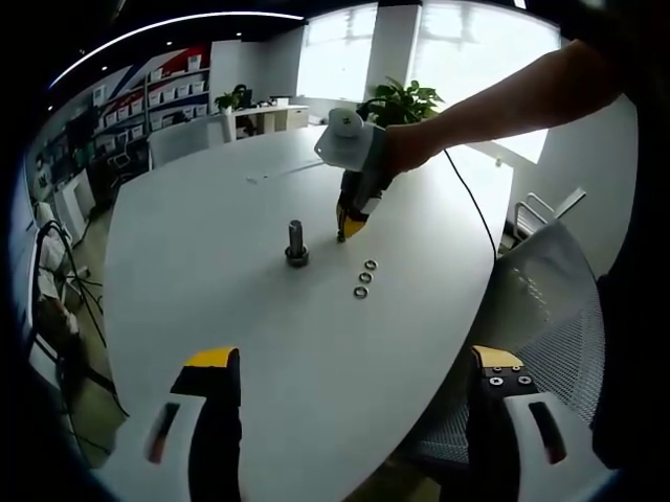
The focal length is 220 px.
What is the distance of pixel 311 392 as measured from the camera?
0.650ft

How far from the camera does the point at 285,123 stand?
9.866 ft

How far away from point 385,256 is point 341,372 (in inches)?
8.24

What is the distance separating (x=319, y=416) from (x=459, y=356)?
186mm

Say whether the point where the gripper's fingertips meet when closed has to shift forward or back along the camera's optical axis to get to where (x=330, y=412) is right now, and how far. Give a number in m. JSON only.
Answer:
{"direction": "forward", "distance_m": 0.068}

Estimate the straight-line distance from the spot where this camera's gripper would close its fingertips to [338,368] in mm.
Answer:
126

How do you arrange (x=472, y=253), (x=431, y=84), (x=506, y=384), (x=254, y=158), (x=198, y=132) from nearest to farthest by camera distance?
(x=506, y=384) → (x=472, y=253) → (x=254, y=158) → (x=198, y=132) → (x=431, y=84)

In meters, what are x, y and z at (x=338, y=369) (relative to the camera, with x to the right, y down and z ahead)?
(-0.008, 0.125, 0.221)

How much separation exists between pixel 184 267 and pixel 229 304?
0.128m

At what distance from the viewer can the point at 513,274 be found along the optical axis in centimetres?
35.2

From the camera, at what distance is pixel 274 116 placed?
2.827m

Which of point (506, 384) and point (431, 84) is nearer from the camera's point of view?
point (506, 384)

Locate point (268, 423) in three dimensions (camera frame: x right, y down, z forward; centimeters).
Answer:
(-7.7, 16.6, 16.5)

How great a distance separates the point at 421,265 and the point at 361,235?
120 mm

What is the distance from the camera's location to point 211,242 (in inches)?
13.92

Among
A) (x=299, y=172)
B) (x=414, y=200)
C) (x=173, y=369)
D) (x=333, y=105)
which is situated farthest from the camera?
(x=333, y=105)

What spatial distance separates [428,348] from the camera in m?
0.248

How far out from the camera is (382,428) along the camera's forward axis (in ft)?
0.570

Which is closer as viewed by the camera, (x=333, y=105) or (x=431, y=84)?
(x=431, y=84)

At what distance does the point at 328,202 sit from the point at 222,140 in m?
0.838

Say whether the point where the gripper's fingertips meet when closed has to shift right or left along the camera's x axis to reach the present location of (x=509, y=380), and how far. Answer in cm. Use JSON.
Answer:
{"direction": "right", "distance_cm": 6.6}

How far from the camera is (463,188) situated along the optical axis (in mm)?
703

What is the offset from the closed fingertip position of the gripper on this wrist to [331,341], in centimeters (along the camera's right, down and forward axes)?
(-2.1, 4.2, 13.1)

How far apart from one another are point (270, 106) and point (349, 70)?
1517 millimetres

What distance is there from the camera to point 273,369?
21.1 cm

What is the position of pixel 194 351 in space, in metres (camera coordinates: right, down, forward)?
(-0.184, 0.116, 0.204)

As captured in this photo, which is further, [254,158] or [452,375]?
[254,158]
